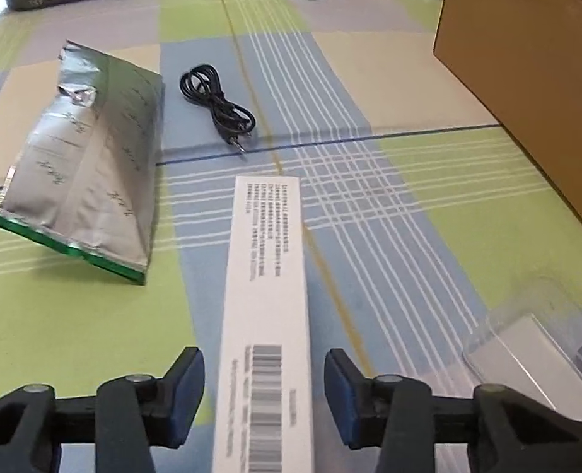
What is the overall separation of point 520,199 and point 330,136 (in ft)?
0.458

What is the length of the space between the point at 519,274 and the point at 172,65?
0.312m

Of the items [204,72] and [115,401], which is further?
[204,72]

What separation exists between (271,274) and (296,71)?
0.934 feet

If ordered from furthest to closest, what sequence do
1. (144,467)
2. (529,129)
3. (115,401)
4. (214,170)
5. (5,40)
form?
(5,40)
(529,129)
(214,170)
(115,401)
(144,467)

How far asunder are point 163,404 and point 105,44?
40.2cm

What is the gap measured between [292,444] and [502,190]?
0.262m

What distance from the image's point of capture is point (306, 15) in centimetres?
46.9

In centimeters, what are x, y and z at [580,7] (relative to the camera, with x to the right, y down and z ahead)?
(18.9, -14.7, 23.6)

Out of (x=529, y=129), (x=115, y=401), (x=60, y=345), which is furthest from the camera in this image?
(x=529, y=129)

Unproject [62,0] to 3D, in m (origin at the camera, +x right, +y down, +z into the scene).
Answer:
(-0.272, -0.287, 0.467)

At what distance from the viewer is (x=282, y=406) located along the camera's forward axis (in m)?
0.105

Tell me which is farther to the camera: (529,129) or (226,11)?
(226,11)

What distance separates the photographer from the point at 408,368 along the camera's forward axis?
20.5 cm

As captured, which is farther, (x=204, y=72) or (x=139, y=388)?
(x=204, y=72)

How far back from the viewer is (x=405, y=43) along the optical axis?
0.444m

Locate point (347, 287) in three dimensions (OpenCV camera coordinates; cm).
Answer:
(2.8, 2.5, 23.5)

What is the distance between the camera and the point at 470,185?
11.79 inches

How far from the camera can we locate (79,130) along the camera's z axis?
224 mm

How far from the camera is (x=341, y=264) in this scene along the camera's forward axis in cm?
24.5

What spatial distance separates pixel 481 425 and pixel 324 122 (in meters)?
0.276

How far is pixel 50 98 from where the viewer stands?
0.332 meters

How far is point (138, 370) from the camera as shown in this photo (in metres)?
0.193
